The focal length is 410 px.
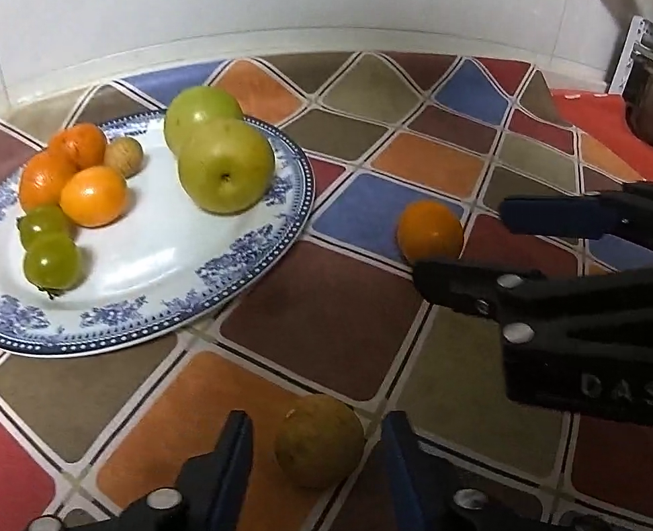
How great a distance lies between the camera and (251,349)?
0.156 m

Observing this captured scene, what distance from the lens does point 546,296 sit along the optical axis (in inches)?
3.83

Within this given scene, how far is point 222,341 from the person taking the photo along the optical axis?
157mm

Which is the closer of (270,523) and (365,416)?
(270,523)

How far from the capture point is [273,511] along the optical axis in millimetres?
111

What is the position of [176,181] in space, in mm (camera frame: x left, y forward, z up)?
(89, 232, 52)

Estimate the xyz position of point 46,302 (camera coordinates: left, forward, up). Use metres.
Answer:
(0.128, 0.157, -0.013)

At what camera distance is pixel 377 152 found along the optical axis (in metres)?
0.277

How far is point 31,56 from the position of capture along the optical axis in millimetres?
242

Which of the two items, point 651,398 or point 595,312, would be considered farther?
point 595,312

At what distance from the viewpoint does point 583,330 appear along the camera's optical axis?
0.267ft

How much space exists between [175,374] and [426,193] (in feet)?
0.577

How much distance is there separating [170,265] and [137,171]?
0.100 meters

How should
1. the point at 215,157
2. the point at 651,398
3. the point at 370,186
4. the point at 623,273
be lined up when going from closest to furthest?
the point at 651,398 → the point at 623,273 → the point at 215,157 → the point at 370,186

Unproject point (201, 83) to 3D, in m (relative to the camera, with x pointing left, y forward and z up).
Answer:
(0.096, 0.293, 0.146)

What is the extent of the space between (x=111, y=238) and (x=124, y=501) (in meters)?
0.135

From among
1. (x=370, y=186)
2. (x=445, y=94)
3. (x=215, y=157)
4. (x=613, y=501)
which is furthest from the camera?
(x=445, y=94)

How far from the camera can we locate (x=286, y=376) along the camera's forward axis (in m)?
0.148

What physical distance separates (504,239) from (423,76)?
0.685 feet

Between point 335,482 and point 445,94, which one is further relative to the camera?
point 445,94

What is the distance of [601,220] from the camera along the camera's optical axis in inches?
5.75

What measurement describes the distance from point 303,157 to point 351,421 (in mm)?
165

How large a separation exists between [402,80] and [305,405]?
1.043 feet
